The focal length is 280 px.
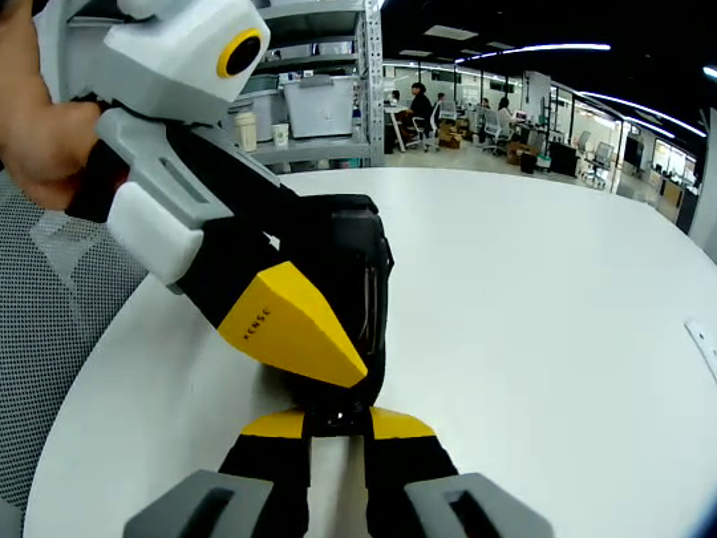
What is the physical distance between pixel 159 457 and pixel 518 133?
547.6 cm

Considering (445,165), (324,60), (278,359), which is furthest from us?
(445,165)

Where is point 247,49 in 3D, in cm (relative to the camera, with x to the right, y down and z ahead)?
(-4.8, -10.0, 9.1)

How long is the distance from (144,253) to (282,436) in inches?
2.80

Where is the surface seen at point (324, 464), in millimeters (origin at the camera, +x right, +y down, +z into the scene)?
(-14, 88, 103)

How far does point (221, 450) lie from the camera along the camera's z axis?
0.340 feet

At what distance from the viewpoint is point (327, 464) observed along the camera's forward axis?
103mm

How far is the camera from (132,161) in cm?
6.1

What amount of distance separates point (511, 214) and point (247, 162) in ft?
1.071

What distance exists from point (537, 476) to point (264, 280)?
0.148m

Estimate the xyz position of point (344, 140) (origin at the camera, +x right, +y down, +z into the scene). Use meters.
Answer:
(-0.047, -0.489, 0.986)

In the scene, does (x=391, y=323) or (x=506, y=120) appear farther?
(x=506, y=120)

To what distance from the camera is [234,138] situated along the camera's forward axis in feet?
3.486

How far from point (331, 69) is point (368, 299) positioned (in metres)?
2.539

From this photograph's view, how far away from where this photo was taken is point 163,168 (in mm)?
72

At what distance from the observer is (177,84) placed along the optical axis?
7.2 centimetres

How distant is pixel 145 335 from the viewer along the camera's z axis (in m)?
0.163

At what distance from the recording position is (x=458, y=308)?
0.189 metres

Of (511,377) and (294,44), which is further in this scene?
(294,44)

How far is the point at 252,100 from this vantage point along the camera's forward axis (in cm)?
94.4

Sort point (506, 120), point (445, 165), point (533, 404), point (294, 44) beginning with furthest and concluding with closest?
point (506, 120)
point (445, 165)
point (294, 44)
point (533, 404)

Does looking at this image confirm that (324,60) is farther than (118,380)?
Yes

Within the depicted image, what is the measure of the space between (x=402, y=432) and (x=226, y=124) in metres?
1.310
